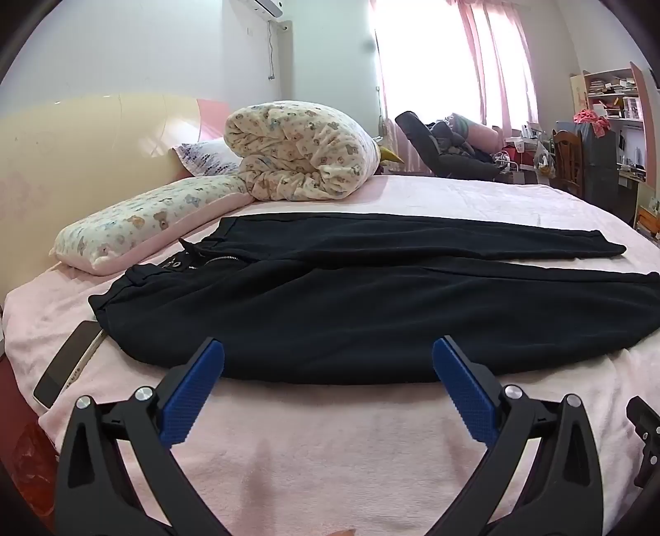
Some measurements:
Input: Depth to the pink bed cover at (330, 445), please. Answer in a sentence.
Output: The range from the camera to the pink bed cover at (330, 445) is 4.5 inches.
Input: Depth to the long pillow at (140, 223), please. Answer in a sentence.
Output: The range from the camera to the long pillow at (140, 223) is 15.9 inches.
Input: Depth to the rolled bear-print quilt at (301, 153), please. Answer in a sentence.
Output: The range from the camera to the rolled bear-print quilt at (301, 153) is 29.0 inches.
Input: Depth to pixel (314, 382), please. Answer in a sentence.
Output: The range from the camera to pixel (314, 382) is 5.9 inches.
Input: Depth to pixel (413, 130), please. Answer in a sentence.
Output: The range from the camera to pixel (413, 130) is 60.6 inches.
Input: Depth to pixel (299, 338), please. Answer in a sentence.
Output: The range from the camera to pixel (299, 338) is 7.7 inches.
